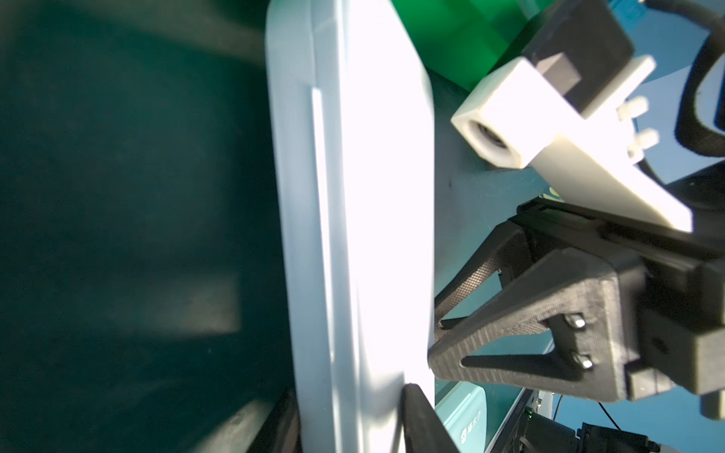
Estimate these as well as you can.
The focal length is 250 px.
[request] Could you work out the distance between the surface at (643, 245) and the surface at (380, 155)? Reply in plain English.
[reply] My estimate is 11.9 centimeters.
[request] The surface at (82, 174) — depth? Reply in plain English.
[reply] About 6.1 centimeters.
[request] What's the distance from my viewpoint to the surface at (267, 210)? Reply in plain English.
[reply] The surface at (267, 210) sits about 9.4 centimeters away.
[request] Please determine how far apart the surface at (244, 241) and the surface at (267, 210) are. Reply in plain English.
[reply] Around 1.3 centimeters.
[request] Distance of the surface at (218, 346) from the lens? Reply in plain English.
[reply] 8.6 centimeters.
[request] Which is closest to the camera between the surface at (647, 201) and the surface at (380, 155)? Reply in plain English.
[reply] It looks like the surface at (380, 155) is nearer.
[request] What distance separates the surface at (82, 174) from the surface at (647, 201)? Reply in plain English.
[reply] Roughly 17.8 centimeters in a straight line.
